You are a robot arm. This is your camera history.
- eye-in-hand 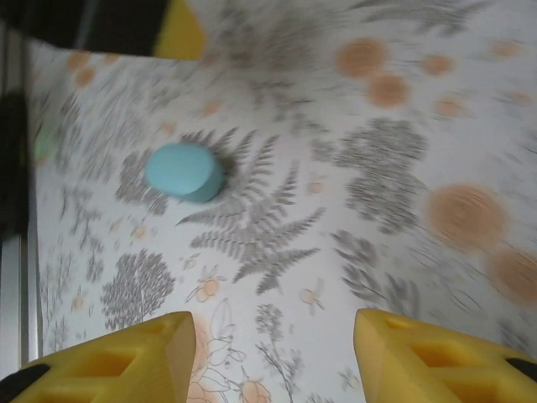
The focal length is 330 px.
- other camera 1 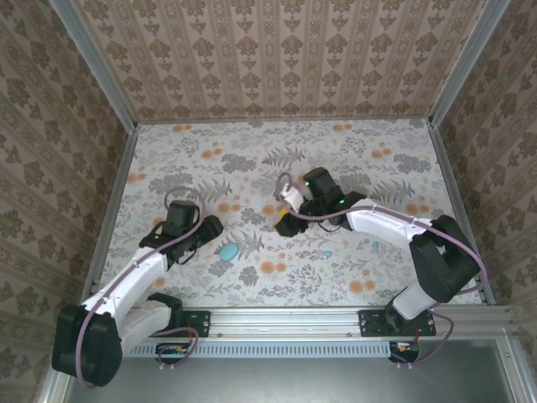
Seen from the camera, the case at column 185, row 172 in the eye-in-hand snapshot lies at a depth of 24 centimeters.
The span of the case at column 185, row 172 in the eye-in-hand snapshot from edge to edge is 4 centimeters.
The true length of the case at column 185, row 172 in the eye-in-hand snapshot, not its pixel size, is 6 centimeters.
